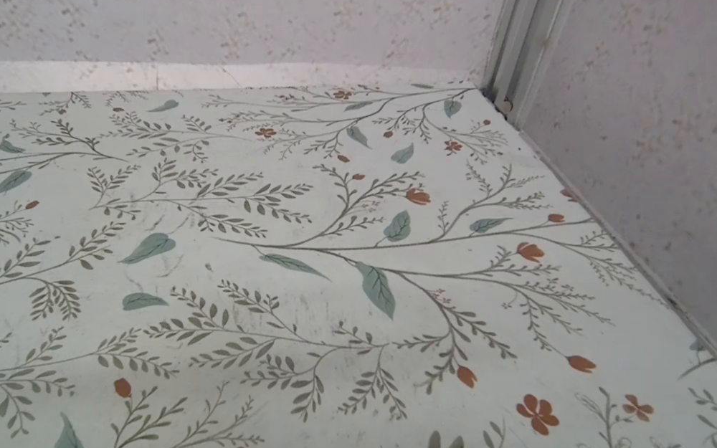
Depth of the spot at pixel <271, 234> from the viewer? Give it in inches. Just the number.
11
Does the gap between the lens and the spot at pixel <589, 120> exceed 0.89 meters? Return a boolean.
false
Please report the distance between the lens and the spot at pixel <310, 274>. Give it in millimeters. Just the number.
261
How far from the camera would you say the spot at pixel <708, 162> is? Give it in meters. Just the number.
0.34
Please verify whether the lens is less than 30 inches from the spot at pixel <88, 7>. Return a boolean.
true
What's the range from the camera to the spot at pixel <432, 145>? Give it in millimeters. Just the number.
382
